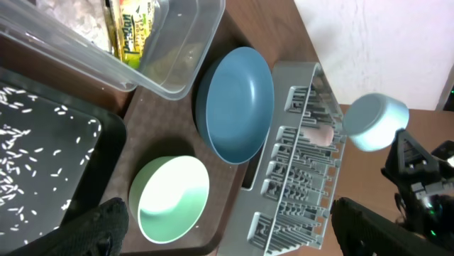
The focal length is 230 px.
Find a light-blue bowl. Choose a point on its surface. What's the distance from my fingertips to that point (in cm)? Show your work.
Where the fingertips would meet: at (226, 210), depth ≈ 9.5 cm
Light-blue bowl: at (235, 95), depth ≈ 44.8 cm
Forward = object depth − fingertip depth = 44.8 − 9.5 = 35.3 cm
Right of the fingertips ≈ 1.5 cm
Down from the fingertips ≈ -9.7 cm
Total distance = √(forward² + right² + down²) = √(35.3² + 1.5² + (-9.7)²) = 36.6 cm
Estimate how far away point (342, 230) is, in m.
0.089
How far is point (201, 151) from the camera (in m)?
0.401
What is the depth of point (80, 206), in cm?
24.9
